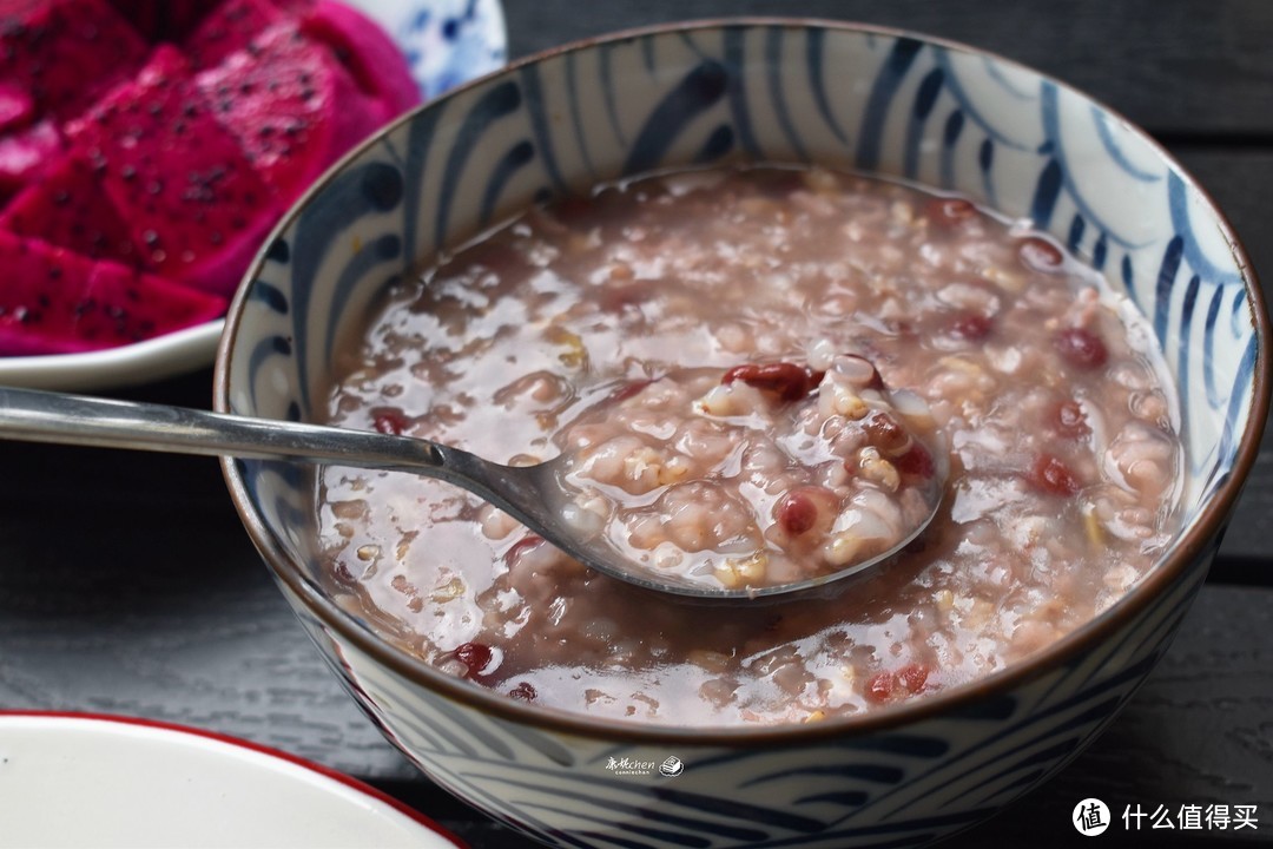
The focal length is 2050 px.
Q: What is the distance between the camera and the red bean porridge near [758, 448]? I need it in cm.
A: 25.0 centimeters
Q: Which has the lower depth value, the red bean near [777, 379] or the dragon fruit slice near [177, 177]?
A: the red bean
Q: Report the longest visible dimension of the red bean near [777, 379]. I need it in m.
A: 0.012 meters
